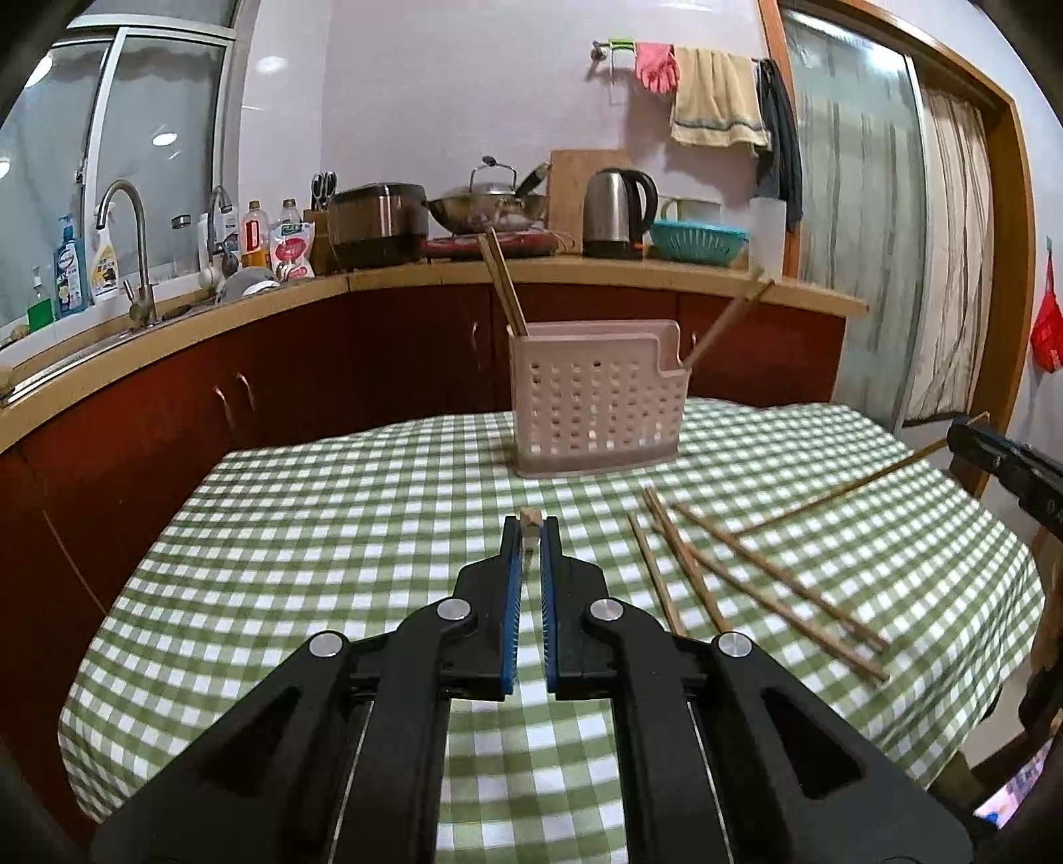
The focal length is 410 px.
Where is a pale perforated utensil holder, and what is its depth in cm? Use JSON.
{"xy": [599, 391], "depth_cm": 38.1}
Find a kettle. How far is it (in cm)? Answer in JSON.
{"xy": [614, 217], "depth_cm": 83.9}
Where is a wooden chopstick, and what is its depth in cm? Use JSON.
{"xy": [780, 574], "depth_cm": 26.9}
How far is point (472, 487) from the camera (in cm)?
40.3
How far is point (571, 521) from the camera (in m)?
0.353
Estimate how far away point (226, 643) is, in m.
0.204
